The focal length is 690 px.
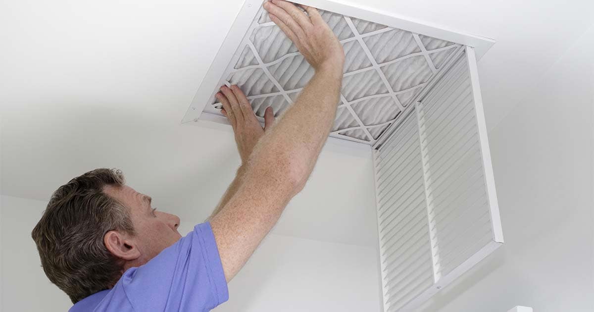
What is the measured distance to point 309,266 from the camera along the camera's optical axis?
8.83 feet

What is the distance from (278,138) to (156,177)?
1031 mm

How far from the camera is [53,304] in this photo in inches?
90.4

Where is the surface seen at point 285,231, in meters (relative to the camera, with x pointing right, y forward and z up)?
(-0.04, 2.71, -0.29)

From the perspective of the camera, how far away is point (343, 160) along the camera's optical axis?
2.34m

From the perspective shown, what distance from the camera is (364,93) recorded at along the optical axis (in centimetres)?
207

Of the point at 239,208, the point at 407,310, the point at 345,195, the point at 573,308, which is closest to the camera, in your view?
the point at 239,208

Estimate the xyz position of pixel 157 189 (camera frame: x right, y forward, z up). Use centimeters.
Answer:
(-50, 246, -12)

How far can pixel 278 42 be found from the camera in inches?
73.4

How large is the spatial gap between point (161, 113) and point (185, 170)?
0.31 metres

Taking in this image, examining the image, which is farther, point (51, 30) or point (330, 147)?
point (330, 147)

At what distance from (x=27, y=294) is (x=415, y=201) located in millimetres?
1299

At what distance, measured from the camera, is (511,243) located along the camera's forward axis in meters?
2.04

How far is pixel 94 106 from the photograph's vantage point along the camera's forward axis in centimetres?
206

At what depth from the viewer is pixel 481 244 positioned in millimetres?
1688

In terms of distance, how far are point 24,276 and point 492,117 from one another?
1621mm

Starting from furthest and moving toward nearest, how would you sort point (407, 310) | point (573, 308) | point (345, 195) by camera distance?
point (345, 195) > point (407, 310) > point (573, 308)

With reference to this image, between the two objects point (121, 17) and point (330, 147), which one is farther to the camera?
point (330, 147)

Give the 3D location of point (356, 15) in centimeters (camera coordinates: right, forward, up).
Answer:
(15, 178, 36)

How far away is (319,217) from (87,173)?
1.11 metres

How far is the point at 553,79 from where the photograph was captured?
1.99 m

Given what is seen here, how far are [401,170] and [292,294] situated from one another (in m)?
0.74

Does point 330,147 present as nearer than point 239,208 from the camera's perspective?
No
